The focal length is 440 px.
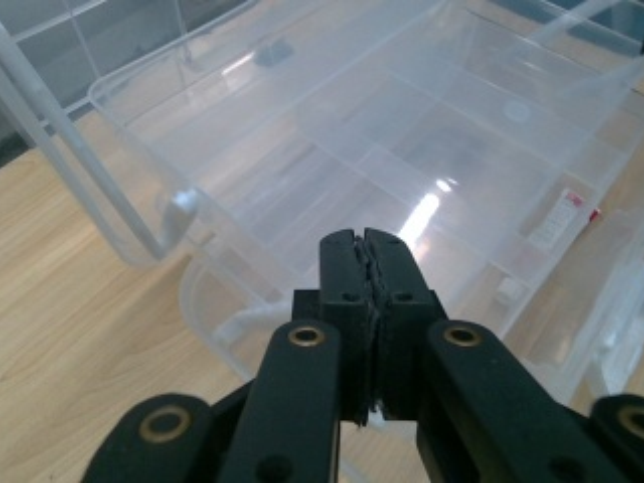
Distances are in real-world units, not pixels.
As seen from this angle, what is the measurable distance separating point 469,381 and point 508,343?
0.285 metres

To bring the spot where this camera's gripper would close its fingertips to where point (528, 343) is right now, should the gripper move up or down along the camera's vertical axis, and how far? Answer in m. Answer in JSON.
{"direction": "down", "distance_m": 0.066}

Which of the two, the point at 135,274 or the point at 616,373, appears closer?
the point at 616,373

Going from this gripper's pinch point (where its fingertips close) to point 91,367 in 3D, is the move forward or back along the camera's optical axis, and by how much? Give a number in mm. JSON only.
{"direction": "forward", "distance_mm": 192}

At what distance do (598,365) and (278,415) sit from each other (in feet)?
0.839

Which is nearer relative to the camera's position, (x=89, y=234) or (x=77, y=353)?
(x=77, y=353)

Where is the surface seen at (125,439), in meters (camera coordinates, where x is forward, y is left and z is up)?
(0.054, 0.024, -0.025)

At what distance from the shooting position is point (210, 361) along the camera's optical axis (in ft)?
1.016

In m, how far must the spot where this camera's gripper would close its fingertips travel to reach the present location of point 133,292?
0.273

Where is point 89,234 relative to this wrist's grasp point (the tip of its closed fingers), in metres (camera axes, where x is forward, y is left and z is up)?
(0.250, 0.204, 0.013)

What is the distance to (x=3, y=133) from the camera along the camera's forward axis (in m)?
1.283

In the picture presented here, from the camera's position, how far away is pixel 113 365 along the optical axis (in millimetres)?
307

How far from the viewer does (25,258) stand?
35.1 centimetres

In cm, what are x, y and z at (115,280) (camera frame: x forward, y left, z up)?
(34.2, 16.3, -3.1)

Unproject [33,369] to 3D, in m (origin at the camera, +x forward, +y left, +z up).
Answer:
(0.304, 0.205, -0.091)

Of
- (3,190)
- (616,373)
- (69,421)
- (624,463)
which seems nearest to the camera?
(624,463)

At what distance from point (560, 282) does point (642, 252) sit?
0.330 ft

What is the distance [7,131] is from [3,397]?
51.44 inches

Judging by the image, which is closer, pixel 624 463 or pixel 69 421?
pixel 624 463

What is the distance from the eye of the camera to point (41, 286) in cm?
33.7

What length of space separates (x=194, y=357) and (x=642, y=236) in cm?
29.5

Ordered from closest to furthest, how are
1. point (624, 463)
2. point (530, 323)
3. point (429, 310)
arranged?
point (624, 463)
point (429, 310)
point (530, 323)

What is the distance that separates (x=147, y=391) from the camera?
0.976ft

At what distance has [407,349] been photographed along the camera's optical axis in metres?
0.081

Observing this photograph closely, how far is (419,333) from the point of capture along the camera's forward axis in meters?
0.081

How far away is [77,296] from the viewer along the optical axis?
33.3 cm
